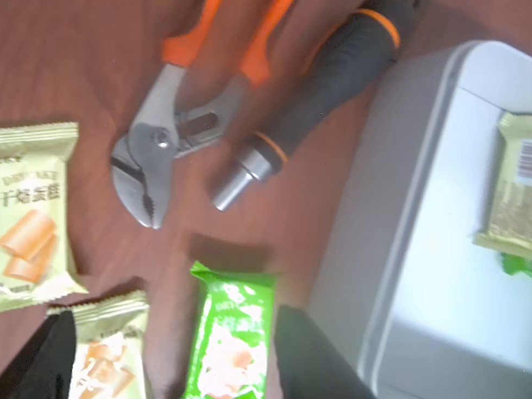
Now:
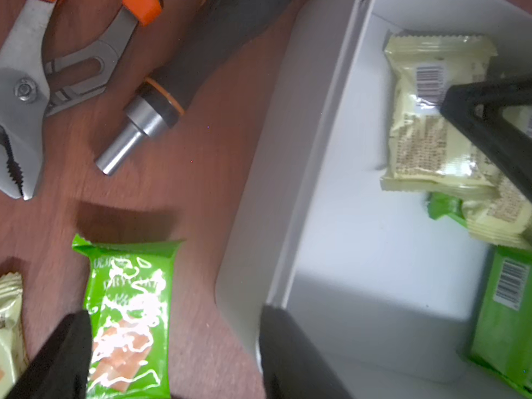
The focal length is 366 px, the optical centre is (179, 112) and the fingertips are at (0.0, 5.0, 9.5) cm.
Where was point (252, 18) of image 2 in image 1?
[350, 86]
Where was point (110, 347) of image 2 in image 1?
[218, 363]
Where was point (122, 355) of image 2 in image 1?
[229, 371]
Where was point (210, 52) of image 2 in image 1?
[314, 113]
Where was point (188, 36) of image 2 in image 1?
[292, 98]
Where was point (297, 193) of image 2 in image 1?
[397, 242]
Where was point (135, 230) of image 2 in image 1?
[237, 260]
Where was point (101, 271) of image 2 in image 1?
[215, 294]
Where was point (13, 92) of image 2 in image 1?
[153, 139]
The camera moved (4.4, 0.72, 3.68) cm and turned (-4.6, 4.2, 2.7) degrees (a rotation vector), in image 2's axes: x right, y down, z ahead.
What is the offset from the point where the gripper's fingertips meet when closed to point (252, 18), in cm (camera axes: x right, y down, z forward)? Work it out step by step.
Same point in image 1: (350, 86)
Lens distortion: small
Corrected for the turn = (350, 86) rotated by (4.6, -4.2, -2.7) degrees = (318, 50)
Parallax in x = 318 − 252 = 66 px
Pixels from centre = 318 − 179 = 139 px
Depth = (focal length × move right − pixels from centre × move ahead) ÷ parallax = (366 × 4.4 − 139 × 3.68) ÷ 66 = (1610.4 − 511.52) ÷ 66 = 1098.88 ÷ 66 = 16.6 cm
Right of the camera ≈ 3.3 cm
Down from the camera ≈ -4.0 cm
From the fingertips = (right, down, depth) − fingertips = (3.3, -4.0, 16.6) − (0.0, 5.0, 9.5) = (3.3, -9.0, 7.1) cm
Is that point where the fingertips would close? no
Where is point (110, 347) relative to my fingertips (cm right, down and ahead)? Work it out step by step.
Same point in image 1: (218, 363)
Lens distortion: small
Corrected for the turn = (218, 363) rotated by (4.6, -4.2, -2.7) degrees = (200, 319)
Parallax in x = 200 − 110 = 90 px
Pixels from centre = 200 − 179 = 21 px
Depth = (focal length × move right − pixels from centre × move ahead) ÷ parallax = (366 × 4.4 − 21 × 3.68) ÷ 90 = (1610.4 − 77.28) ÷ 90 = 1533.12 ÷ 90 = 17.0 cm
Right of the camera ≈ -3.2 cm
Down from the camera ≈ 10.2 cm
From the fingertips = (right, down, depth) − fingertips = (-3.2, 10.2, 17.0) − (0.0, 5.0, 9.5) = (-3.2, 5.2, 7.5) cm
Is that point where the fingertips would close? no
